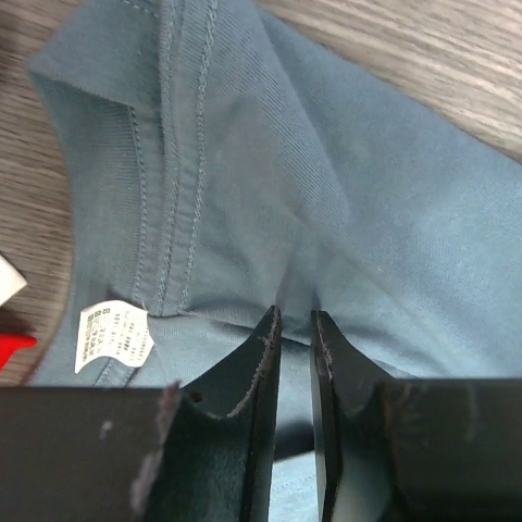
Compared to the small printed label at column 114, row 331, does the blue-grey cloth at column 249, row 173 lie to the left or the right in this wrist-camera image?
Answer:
Right
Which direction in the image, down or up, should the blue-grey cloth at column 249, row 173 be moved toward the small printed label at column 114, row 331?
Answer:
Down
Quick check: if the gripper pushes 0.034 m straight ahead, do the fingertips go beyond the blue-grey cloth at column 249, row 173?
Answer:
Yes
